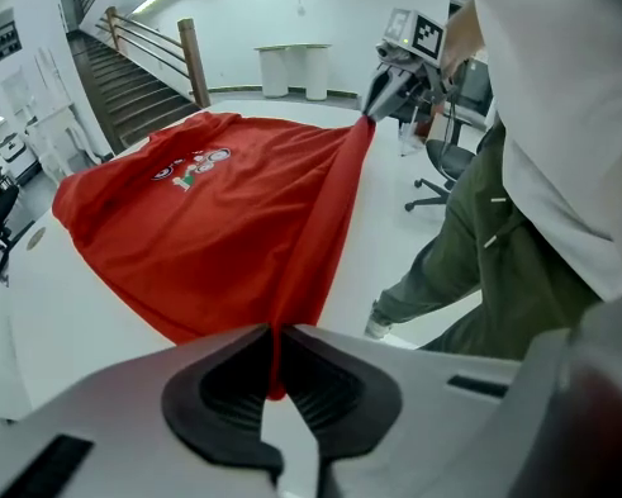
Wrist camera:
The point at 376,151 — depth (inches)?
12.7
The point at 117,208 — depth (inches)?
7.3
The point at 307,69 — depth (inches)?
78.2
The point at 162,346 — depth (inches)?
4.5
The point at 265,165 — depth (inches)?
9.8
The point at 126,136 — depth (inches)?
51.5
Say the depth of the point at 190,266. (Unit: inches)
5.9
